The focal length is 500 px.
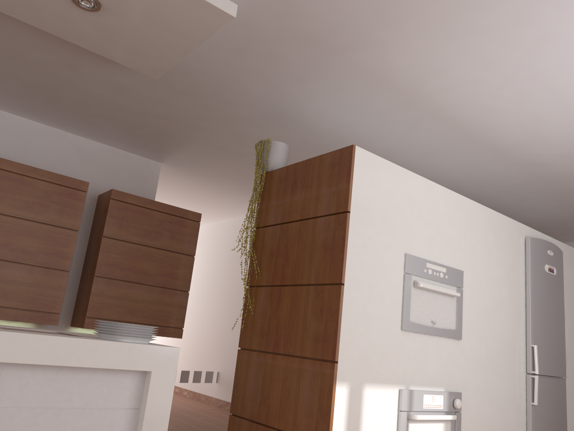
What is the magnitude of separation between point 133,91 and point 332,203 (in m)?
1.77

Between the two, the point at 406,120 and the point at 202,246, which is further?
the point at 202,246

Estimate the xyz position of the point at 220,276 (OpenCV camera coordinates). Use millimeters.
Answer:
(-928, 849, 6942)

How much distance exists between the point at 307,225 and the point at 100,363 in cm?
148

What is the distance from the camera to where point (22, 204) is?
3.89 m

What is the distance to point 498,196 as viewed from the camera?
16.2 feet

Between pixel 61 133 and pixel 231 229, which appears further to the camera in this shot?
pixel 231 229

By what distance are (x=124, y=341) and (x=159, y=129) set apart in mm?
2605

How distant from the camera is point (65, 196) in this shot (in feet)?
13.5

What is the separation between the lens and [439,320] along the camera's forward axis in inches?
123

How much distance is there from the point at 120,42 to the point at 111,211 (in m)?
1.93

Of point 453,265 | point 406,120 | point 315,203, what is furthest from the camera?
point 406,120

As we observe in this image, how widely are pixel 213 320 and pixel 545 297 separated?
4266 millimetres

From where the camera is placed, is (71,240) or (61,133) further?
(61,133)

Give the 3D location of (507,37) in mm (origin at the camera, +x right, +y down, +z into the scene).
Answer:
(1128, -912, 2548)

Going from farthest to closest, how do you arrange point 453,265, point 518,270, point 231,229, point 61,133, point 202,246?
point 202,246
point 231,229
point 61,133
point 518,270
point 453,265

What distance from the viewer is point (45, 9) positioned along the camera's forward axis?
2525 millimetres

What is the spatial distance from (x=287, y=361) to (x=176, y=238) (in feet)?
7.27

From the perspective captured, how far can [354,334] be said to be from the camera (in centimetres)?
265

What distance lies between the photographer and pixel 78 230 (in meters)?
4.13

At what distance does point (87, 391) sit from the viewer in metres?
1.84

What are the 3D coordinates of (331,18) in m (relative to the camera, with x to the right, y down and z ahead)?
(0.23, -1.01, 2.56)

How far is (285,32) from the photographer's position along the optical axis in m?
2.71
